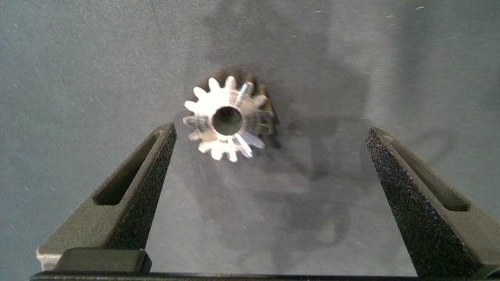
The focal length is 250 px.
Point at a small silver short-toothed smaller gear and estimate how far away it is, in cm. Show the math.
Location: (228, 119)
Endpoints: (210, 150), (248, 82)
Span in pixels = sqrt((248 - 210)^2 + (150 - 82)^2) = 78 px
Physical span: about 3.9 cm
Depth = focal length * physical span / span in pixels = 250 * 3.9 / 78 = 12.5 cm
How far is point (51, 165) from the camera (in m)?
0.167
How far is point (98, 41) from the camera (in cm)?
13.6
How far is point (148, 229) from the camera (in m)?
0.092
